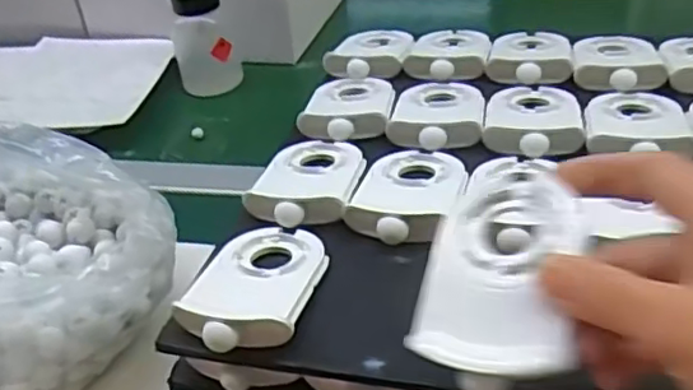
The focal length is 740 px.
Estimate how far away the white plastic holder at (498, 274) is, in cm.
28.2
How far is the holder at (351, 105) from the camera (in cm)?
50.2
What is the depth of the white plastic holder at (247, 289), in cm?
35.7
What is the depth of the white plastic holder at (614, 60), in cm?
51.8
